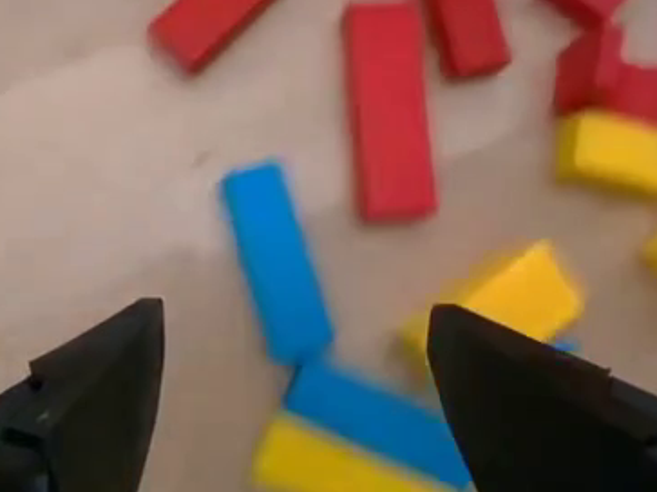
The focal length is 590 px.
Operator: In end-effector terms, how much left/right and up/down until the tool tip points at the yellow block near x=348, y=487? Spell it out.
Robot: One inch to the right / four inches down
Operator: How far away along the pointing direction is the blue block near x=256, y=192 from the gripper fingertips? Spell it out.
Robot: Five inches
